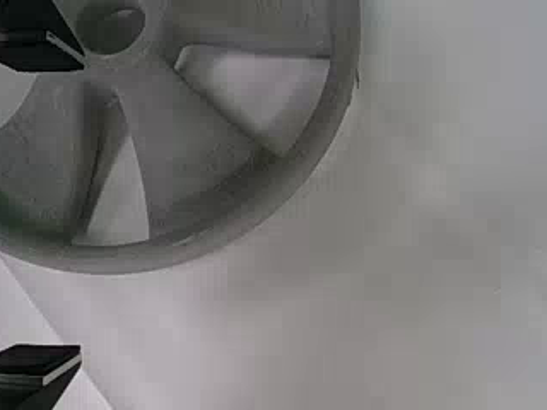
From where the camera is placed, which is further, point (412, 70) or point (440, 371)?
point (412, 70)

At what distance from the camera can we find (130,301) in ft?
0.745

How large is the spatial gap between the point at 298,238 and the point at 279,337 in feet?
0.197

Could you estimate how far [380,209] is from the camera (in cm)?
22.9

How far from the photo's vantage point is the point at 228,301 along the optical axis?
8.81 inches

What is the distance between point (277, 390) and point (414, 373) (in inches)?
3.12

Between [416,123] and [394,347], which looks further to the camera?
[416,123]

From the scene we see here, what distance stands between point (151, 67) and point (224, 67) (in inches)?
2.06

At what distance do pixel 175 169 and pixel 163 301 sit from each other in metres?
0.082

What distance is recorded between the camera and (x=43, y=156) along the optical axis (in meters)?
0.225

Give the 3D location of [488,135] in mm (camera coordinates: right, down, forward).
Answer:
(135, -44, 234)

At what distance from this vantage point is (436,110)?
239 millimetres

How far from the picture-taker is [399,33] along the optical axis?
0.251 metres

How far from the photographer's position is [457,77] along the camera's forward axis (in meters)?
0.243

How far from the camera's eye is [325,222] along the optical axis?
0.229m

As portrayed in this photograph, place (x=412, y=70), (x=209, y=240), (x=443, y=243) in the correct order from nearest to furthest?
(x=209, y=240) → (x=443, y=243) → (x=412, y=70)

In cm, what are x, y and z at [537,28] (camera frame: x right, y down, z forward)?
(17.3, -11.6, 24.6)

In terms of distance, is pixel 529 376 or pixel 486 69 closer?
pixel 529 376

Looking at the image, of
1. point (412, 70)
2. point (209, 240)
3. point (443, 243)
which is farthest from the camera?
point (412, 70)

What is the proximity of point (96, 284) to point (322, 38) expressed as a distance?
0.211 metres

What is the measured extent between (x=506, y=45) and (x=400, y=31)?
6.9 centimetres

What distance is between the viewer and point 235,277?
22.6 cm

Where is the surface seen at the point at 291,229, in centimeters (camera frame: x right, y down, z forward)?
(1.1, 1.5, 23.0)
